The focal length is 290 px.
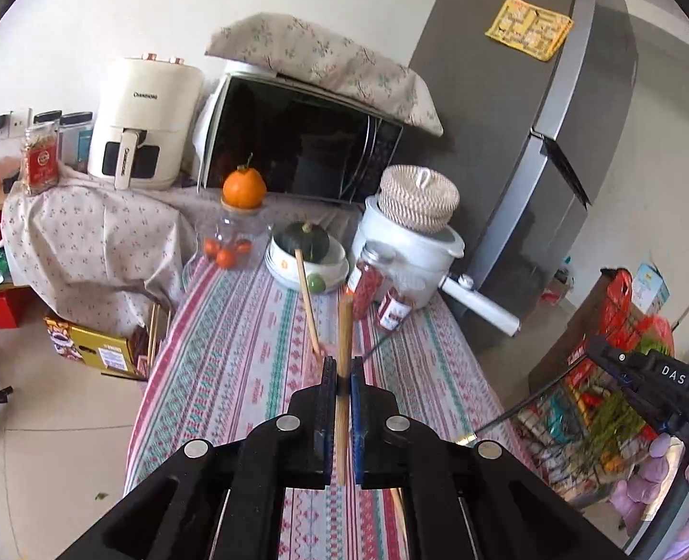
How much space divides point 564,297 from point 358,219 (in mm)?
2528

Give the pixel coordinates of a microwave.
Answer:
(298, 143)

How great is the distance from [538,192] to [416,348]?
19.50 inches

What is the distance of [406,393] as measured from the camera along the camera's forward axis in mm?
441

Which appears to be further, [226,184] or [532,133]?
[532,133]

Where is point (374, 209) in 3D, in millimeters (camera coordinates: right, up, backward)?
(60, 141, -575)

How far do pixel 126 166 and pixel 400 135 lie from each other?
0.636m

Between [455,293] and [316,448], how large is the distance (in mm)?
593

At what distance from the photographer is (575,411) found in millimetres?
382

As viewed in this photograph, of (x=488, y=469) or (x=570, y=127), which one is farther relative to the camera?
(x=570, y=127)

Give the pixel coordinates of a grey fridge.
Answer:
(536, 100)

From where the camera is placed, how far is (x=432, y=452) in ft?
0.199

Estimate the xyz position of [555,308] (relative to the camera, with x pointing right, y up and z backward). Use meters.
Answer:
(1.891, -0.234, -2.146)

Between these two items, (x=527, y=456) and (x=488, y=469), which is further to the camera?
(x=527, y=456)

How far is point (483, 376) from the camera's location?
1.759 feet

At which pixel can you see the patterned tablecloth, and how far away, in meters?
(249, 345), 0.418 meters

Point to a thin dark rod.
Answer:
[526,401]

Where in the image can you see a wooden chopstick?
(344, 335)

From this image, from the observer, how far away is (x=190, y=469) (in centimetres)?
5.0

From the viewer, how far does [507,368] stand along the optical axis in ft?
3.806

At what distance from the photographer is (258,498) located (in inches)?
1.78

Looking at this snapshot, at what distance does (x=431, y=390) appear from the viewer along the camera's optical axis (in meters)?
0.465

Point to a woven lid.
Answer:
[419, 198]
